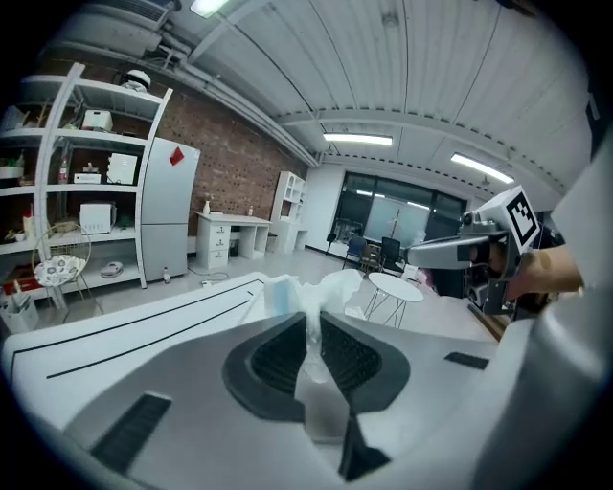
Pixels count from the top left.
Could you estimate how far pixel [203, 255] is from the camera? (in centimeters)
187.9 centimeters

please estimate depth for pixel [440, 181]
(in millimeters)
2763 millimeters

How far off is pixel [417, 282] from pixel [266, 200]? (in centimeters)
400.7 centimeters

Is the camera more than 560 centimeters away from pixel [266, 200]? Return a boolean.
false

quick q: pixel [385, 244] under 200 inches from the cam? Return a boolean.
true

